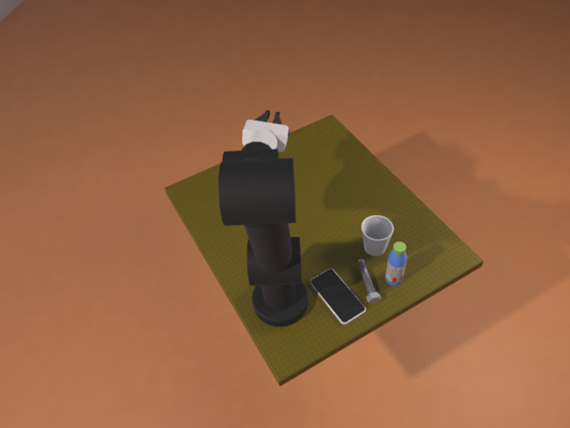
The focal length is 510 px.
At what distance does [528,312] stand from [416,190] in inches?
28.68

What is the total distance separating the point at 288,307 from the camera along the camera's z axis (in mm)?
1274

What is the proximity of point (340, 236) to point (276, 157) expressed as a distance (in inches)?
17.24

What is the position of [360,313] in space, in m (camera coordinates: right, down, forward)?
(0.190, 0.248, 1.284)

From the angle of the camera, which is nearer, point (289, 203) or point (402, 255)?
point (289, 203)

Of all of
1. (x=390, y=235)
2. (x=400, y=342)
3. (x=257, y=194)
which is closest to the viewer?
(x=257, y=194)

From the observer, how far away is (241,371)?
6.256 ft

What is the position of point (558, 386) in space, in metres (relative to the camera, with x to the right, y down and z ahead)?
(0.958, 0.603, 1.802)

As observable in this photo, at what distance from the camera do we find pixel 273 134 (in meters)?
1.220

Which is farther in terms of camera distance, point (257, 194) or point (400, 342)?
point (400, 342)

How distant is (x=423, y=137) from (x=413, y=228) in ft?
4.321

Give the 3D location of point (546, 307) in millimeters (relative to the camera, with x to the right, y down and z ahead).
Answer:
(1014, 361, 1997)

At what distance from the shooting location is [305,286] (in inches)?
51.79

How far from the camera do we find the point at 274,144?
1.205 m

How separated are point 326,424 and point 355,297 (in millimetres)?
683

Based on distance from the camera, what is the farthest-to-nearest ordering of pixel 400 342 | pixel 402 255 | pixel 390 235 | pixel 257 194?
1. pixel 400 342
2. pixel 390 235
3. pixel 402 255
4. pixel 257 194

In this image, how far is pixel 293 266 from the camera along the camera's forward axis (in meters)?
1.127

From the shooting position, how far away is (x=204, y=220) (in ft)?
4.979

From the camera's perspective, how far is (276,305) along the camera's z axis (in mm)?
1259

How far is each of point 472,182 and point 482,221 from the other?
237mm

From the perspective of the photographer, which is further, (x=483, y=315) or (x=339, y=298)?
(x=483, y=315)

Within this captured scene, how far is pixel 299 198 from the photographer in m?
1.548

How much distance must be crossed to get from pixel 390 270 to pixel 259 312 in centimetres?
34.4
